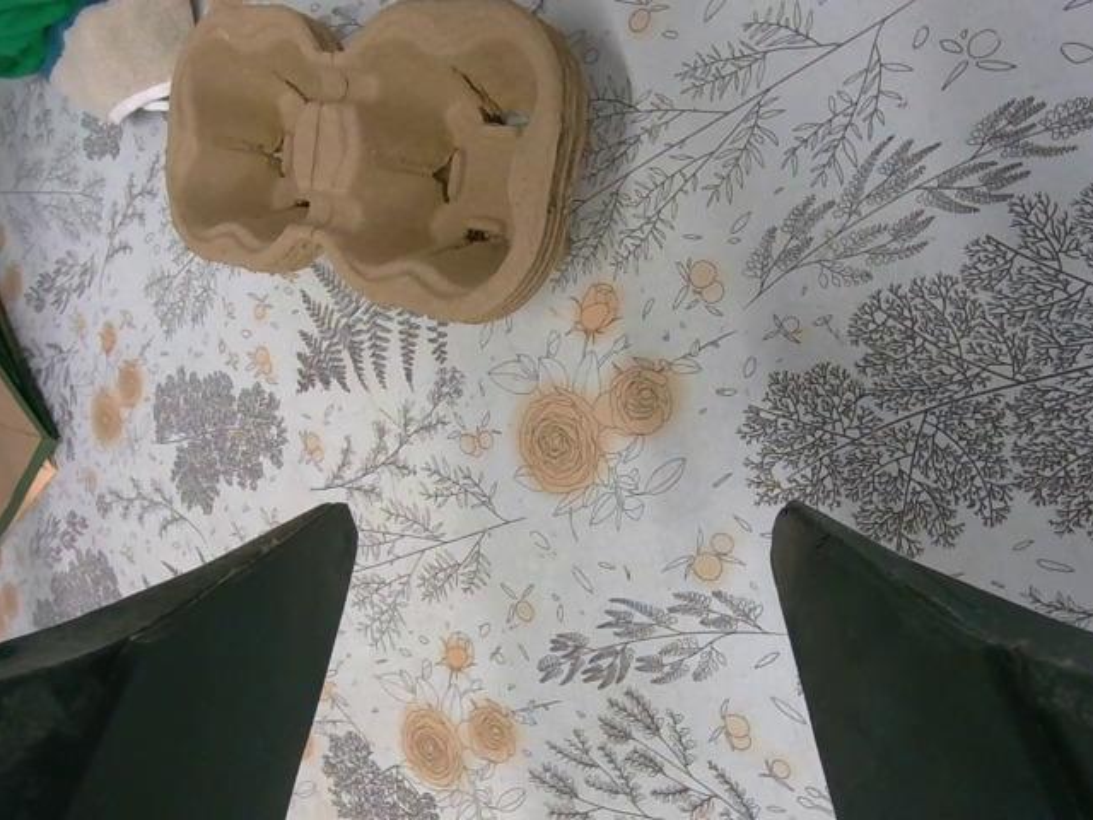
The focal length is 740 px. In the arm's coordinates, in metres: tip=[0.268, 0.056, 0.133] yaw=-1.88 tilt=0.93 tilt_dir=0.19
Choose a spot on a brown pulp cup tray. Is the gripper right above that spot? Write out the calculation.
Brown pulp cup tray: pixel (383, 152)
Going straight down, the gripper lands at: (767, 440)
Error right in the picture ≈ -0.136 m
Error up in the picture ≈ 0.108 m
Picture right, in the arm's axes = (cos(yaw), sin(yaw)) = (cos(-1.88), sin(-1.88)) = (-0.304, -0.953)
Picture up, in the arm's axes = (-sin(yaw), cos(yaw)) = (0.953, -0.304)
Move = error right × picture right + error up × picture up = -0.136 × (-0.304, -0.953) + 0.108 × (0.953, -0.304) = (0.144, 0.097) m
Goal = tip + move = (0.268, 0.056) + (0.144, 0.097) = (0.412, 0.153) m
Length of the move = √(0.144² + 0.097²) = 0.174 m
Lined up (within 0.02 m)? 0.174 ≥ 0.02, so no
